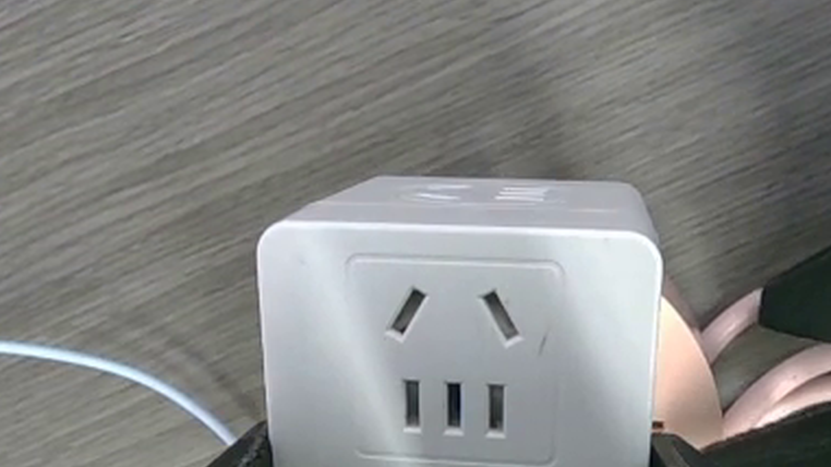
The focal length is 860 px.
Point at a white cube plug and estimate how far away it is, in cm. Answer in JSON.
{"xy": [459, 343], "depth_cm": 12.5}
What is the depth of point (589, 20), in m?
0.224
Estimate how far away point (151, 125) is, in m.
0.224
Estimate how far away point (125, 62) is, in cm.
22.2
